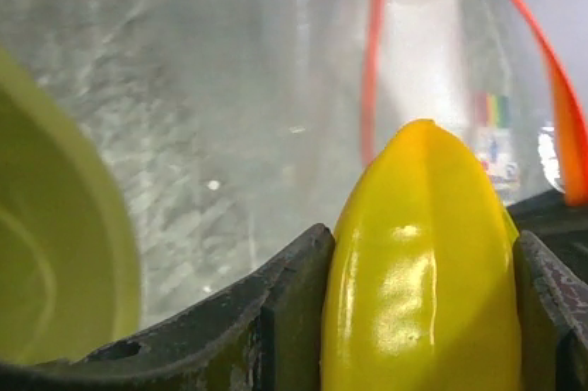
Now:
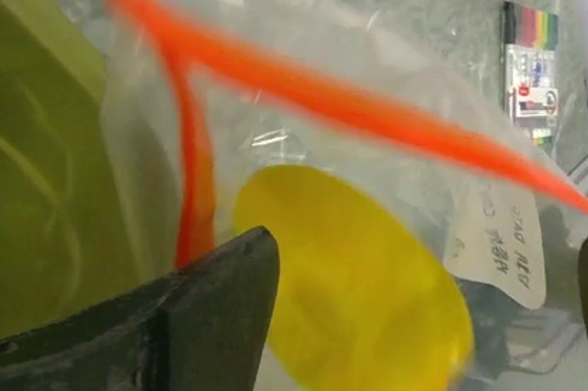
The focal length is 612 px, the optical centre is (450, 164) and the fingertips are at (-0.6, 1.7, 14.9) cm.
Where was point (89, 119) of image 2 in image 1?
[75, 180]
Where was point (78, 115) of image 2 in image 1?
[65, 179]
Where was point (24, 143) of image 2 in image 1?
[9, 204]
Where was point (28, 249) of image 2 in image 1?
[13, 301]
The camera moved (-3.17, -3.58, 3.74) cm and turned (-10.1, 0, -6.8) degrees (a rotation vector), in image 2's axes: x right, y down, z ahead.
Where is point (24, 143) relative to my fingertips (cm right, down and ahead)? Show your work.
Match in image 1: (9, 204)
Lens distortion: small
Without the rotation = (9, 204) rotated by (10.1, 0, 6.8) degrees = (9, 43)
Disparity in y = 43 - 143 = -100 px
Pixels from centre = 43 - 164 = -121 px
Depth = (focal length * move down - pixels from centre * move ahead) / disparity = (612 * (-3.58) - (-121) * 3.74) / (-100) = (-2190.96 - (-452.54)) / (-100) = -1738.42 / (-100) = 17.4 cm
Right of the camera ~ -12.3 cm
Down from the camera ~ -0.6 cm
Offset = (right, down, depth) - fingertips = (-12.3, -0.6, 17.4) - (-0.6, 1.7, 14.9) = (-11.7, -2.3, 2.5) cm
Is that point where the fingertips would close? no
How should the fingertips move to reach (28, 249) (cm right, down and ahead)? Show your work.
Match in image 1: (13, 301)
Lens distortion: small
Without the rotation = (13, 301) rotated by (10.1, 0, 6.8) degrees = (13, 140)
Disparity in y = 140 - 249 = -109 px
Pixels from centre = 140 - 164 = -24 px
Depth = (focal length * move down - pixels from centre * move ahead) / disparity = (612 * (-3.58) - (-24) * 3.74) / (-109) = (-2190.96 - (-89.76)) / (-109) = -2101.2 / (-109) = 19.3 cm
Right of the camera ~ -13.5 cm
Down from the camera ~ 2.7 cm
Offset = (right, down, depth) - fingertips = (-13.5, 2.7, 19.3) - (-0.6, 1.7, 14.9) = (-12.9, 1.0, 4.4) cm
Is that point where the fingertips would close? no
